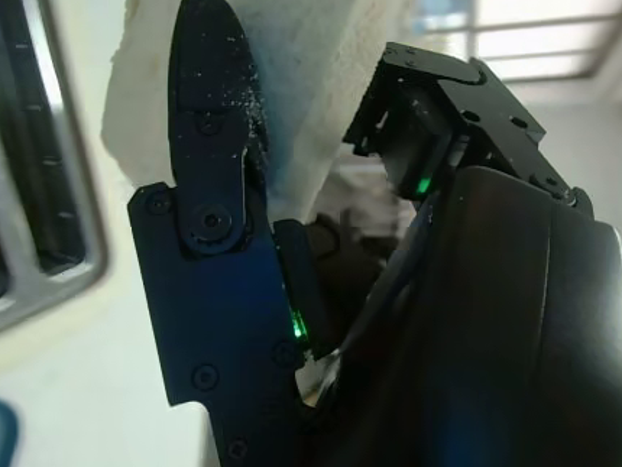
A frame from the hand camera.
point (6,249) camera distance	19 cm.
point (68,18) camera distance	22 cm.
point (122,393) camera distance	45 cm.
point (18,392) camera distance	35 cm.
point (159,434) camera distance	50 cm.
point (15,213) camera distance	19 cm.
